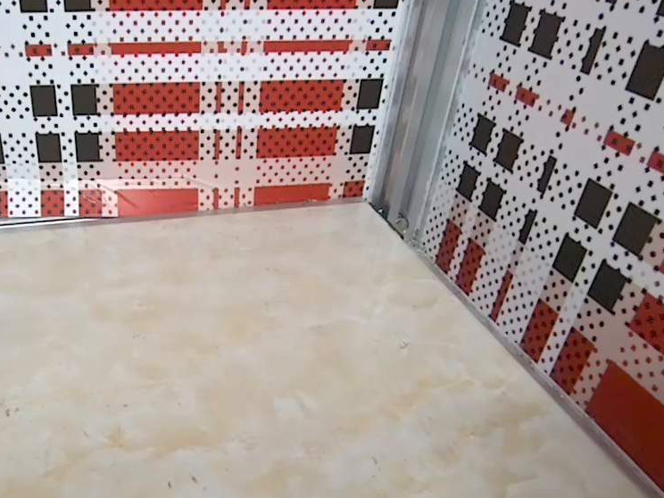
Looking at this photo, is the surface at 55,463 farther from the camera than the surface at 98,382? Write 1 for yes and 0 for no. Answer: 0
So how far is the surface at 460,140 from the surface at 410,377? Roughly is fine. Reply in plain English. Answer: Best guess: 9 in.
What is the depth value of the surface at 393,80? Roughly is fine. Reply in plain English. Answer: The depth is 21 in.
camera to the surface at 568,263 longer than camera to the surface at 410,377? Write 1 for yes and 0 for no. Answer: 1
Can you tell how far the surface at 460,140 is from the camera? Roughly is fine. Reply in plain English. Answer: Looks like 20 in.
